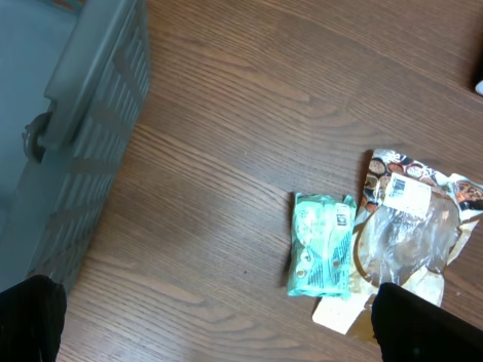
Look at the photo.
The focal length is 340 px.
Input: Moving the teal packet toward the grey basket at [2, 57]: is that a move to the left or to the right in this view?
a: left
b: right
Output: a
Input: Is the teal packet too wide for the jaws at an opening of 100 millimeters?
a: No
b: Yes
Output: a
Input: Considering only the vertical axis of the image, is the grey basket at [2, 57] down or up from the teal packet?
a: down
b: up
Output: b
